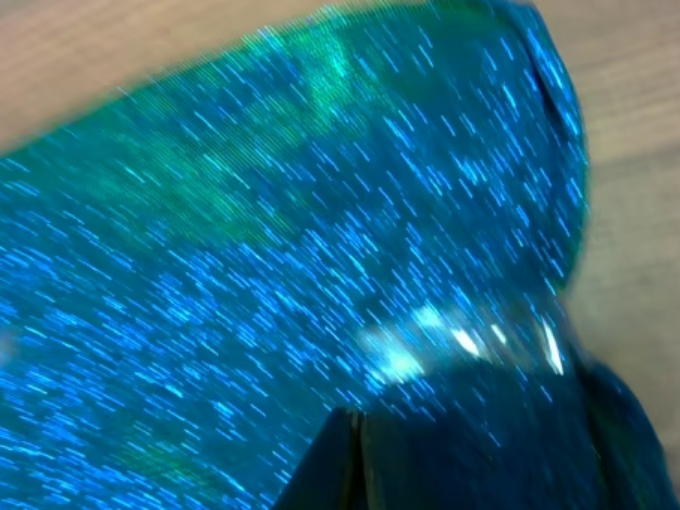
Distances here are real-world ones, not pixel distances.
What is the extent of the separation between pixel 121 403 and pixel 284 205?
0.094 meters

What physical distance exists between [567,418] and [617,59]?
118mm

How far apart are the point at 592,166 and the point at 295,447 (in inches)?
5.22

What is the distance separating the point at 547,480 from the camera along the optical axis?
0.442 ft

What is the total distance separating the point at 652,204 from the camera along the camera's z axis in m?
0.146

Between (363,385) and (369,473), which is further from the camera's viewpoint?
(363,385)

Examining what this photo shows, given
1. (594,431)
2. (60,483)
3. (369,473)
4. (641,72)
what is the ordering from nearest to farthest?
(369,473)
(594,431)
(641,72)
(60,483)

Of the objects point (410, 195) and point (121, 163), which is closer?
point (410, 195)

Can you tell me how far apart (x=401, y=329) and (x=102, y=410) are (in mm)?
116

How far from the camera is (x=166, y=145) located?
18.5 centimetres

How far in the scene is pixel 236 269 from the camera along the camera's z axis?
0.572ft

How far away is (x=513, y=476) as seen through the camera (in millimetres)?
138

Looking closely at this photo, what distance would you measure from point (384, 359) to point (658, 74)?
0.129 metres

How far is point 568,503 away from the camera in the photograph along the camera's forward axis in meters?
0.133

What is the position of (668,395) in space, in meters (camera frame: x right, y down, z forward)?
(0.093, 0.040, 0.133)

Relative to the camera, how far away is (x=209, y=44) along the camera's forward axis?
21.5 centimetres

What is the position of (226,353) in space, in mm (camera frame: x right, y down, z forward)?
(-40, 34, 171)

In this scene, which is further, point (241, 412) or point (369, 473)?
point (241, 412)

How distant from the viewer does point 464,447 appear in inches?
5.64

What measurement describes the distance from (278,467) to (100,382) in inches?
3.06

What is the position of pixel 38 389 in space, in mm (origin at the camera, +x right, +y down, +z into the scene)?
(-118, 53, 192)

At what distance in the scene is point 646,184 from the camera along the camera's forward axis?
0.147 metres

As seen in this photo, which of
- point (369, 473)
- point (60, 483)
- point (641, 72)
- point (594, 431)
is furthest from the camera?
point (60, 483)
